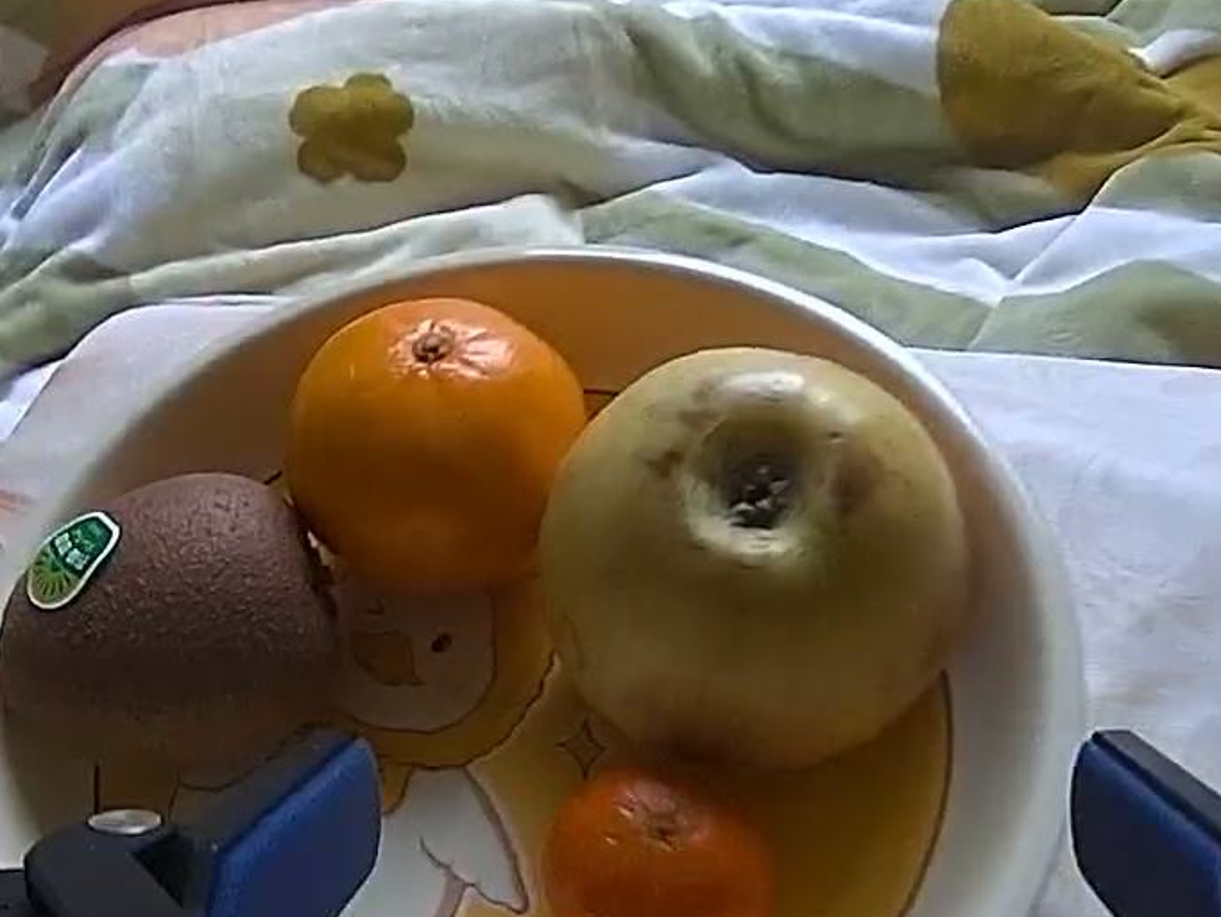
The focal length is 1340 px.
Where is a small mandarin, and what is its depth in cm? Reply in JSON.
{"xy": [657, 867], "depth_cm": 18.8}
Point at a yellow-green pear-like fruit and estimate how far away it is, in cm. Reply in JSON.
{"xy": [756, 559], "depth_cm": 19.3}
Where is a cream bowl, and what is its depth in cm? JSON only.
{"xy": [1028, 588], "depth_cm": 21.6}
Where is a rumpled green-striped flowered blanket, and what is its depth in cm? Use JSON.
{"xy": [521, 52], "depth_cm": 65.0}
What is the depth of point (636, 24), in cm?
65.9
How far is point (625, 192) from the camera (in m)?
0.640
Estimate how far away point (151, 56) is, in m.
0.683
